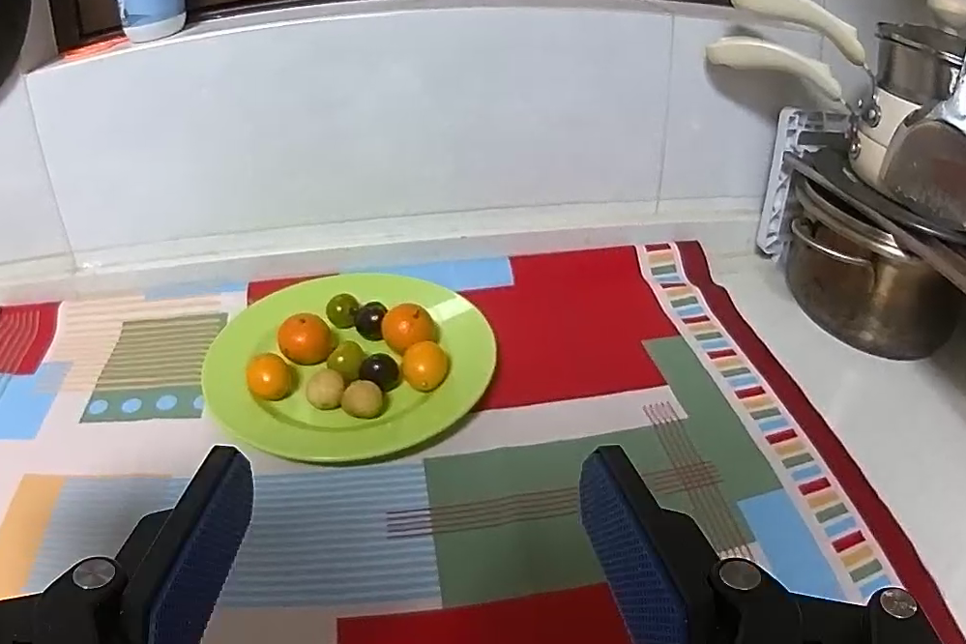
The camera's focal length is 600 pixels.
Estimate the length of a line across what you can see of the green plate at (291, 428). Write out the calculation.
Actual size ≈ 21.3 cm
Opposite edges: (203, 385), (495, 351)
Size in the image = sqrt((495 - 203)^2 + (385 - 351)^2) = 294 px
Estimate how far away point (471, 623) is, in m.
0.267
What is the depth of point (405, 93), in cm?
47.4
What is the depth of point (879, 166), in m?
0.369
